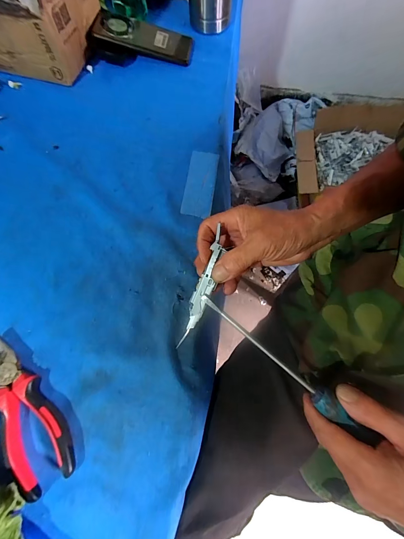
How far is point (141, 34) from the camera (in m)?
0.484
